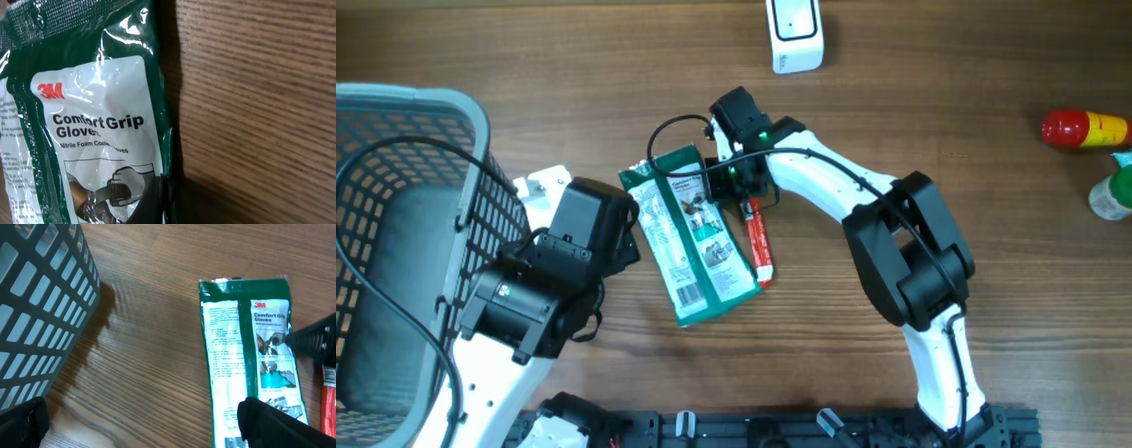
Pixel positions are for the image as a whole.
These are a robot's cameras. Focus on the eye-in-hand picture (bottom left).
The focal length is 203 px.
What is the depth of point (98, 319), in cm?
34.1
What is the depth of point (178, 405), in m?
0.30
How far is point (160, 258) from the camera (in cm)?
35.3
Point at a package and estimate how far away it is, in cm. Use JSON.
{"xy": [245, 348], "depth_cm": 29.2}
